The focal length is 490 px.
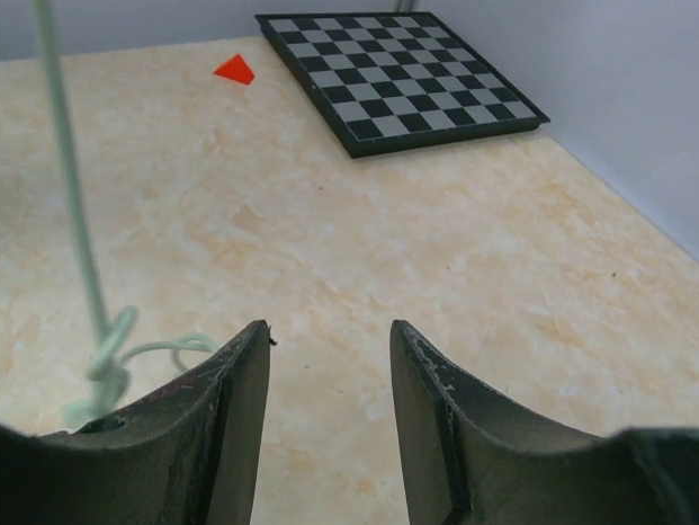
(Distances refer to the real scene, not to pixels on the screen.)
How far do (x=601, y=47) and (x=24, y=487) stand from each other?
74.0 centimetres

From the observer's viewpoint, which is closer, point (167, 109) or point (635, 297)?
point (635, 297)

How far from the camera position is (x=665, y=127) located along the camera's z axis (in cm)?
58.9

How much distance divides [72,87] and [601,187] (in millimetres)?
655

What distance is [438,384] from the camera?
9.5cm

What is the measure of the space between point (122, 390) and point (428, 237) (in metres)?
0.316

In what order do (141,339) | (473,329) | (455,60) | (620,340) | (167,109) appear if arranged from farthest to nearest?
1. (455,60)
2. (167,109)
3. (620,340)
4. (473,329)
5. (141,339)

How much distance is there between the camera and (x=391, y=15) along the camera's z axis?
31.06 inches

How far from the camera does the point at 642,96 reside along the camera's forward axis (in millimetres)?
601

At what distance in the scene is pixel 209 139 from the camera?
0.533 m

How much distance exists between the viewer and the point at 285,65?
2.160 feet

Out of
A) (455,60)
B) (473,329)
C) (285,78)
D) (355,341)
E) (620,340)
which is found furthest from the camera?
(455,60)

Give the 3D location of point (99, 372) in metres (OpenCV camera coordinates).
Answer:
(-0.177, 0.078, 0.341)

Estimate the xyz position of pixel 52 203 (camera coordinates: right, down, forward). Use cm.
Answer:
(-26.8, -5.3, 43.3)

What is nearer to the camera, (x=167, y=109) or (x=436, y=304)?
(x=436, y=304)

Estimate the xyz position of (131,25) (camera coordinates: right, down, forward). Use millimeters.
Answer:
(-288, -313, 634)

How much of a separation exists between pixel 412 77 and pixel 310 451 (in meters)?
0.522

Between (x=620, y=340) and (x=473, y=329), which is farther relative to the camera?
(x=620, y=340)

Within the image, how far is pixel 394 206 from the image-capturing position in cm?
52.4

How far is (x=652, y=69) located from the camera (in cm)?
58.1

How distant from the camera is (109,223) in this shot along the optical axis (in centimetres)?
43.2

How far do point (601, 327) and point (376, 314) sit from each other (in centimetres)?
22.8

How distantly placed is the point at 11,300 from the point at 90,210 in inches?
4.21
